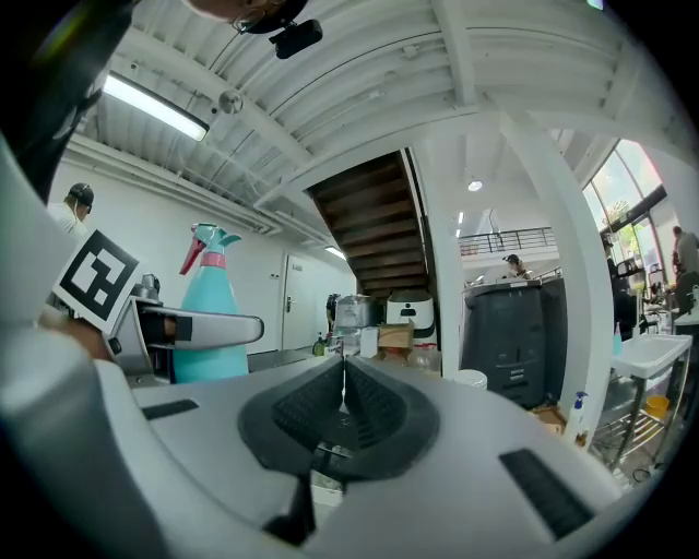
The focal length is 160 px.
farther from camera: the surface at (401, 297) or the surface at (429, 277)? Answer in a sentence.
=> I'd go with the surface at (429, 277).
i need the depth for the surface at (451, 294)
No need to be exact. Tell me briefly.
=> About 0.9 metres from the camera.
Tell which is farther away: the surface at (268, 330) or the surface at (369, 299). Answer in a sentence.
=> The surface at (268, 330) is further away.
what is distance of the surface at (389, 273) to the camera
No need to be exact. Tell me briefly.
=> 2.8 metres from the camera.
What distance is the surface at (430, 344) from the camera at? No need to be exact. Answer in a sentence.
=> I'd estimate 1.3 metres.
